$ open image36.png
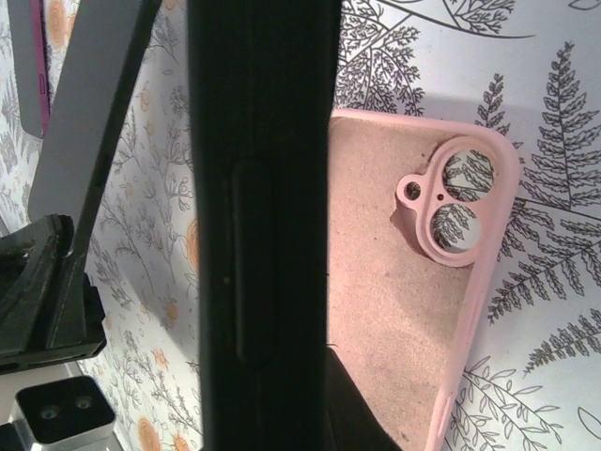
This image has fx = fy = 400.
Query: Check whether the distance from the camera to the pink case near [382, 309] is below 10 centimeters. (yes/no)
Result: no
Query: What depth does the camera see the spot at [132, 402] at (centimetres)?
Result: About 34.4 centimeters.
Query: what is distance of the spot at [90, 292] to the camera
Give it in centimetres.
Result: I'd say 27.5 centimeters.
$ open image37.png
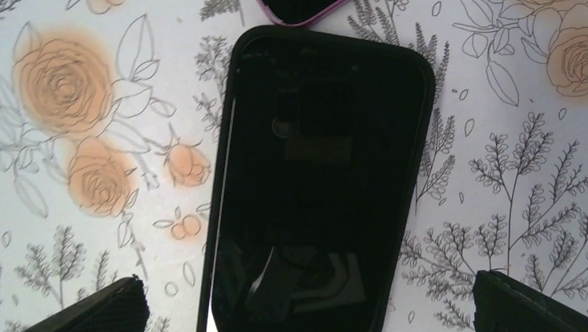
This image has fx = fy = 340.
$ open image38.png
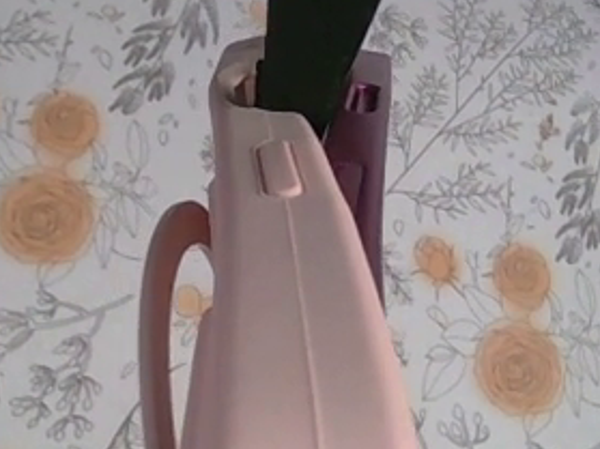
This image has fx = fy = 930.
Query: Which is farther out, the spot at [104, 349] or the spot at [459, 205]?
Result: That would be the spot at [459, 205].
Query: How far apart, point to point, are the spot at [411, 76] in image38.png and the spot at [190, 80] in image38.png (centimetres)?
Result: 10.2 centimeters or so.
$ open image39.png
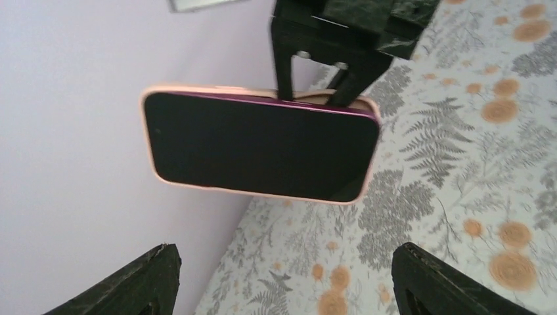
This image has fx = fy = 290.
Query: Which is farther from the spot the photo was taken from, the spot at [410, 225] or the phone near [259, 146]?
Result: The spot at [410, 225], I'd say.
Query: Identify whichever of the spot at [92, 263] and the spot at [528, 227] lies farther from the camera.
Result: The spot at [92, 263] is farther.
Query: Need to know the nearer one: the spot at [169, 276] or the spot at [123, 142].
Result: The spot at [169, 276] is nearer the lens.
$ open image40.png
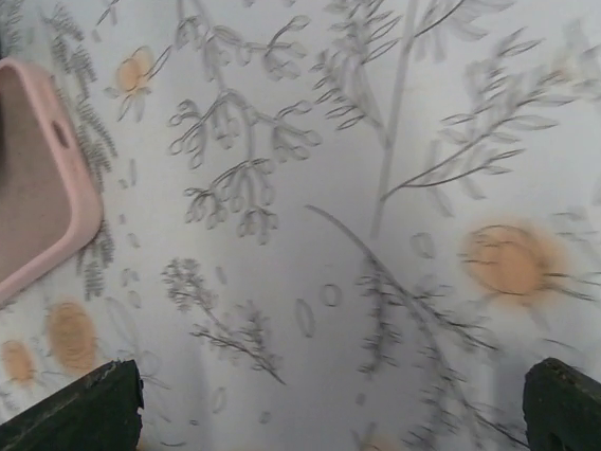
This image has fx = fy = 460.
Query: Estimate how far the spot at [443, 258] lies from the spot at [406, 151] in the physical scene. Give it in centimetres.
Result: ~2.9 centimeters
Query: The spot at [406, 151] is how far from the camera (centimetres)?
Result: It's 11.7 centimeters away.
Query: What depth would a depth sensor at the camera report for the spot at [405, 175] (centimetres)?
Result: 11.8 centimeters or so.
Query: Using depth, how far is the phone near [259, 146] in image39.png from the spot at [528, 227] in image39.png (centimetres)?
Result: Approximately 33.0 centimeters.
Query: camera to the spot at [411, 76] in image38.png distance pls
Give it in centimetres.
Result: It's about 42.5 centimeters away.
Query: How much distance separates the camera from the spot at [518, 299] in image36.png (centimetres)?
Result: The camera is 12.5 centimeters from the spot at [518, 299] in image36.png.
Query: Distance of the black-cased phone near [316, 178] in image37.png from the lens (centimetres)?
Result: Roughly 13.5 centimeters.
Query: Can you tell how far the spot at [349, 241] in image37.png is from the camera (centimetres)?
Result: It's about 13.8 centimeters away.
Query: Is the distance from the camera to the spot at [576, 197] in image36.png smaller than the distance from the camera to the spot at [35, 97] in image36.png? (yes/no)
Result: yes
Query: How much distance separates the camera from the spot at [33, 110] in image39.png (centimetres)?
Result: The spot at [33, 110] in image39.png sits about 35.6 centimeters away.
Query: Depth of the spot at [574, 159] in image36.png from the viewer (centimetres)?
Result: Around 11.0 centimeters.
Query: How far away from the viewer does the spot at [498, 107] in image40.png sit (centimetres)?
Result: It's roughly 10.6 centimeters from the lens.
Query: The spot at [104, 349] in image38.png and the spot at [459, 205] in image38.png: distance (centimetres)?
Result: It's about 16.4 centimeters.
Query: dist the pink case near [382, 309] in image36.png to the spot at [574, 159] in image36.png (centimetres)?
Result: ~8.1 centimeters
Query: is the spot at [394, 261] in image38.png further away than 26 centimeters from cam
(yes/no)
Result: yes
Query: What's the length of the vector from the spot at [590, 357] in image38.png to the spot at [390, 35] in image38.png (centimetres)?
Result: Straight line: 16.7 centimeters.
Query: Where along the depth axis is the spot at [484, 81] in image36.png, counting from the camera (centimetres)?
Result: Roughly 12.3 centimeters from the viewpoint.
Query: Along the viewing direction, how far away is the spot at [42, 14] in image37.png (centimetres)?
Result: The spot at [42, 14] in image37.png sits about 13.7 centimeters away.
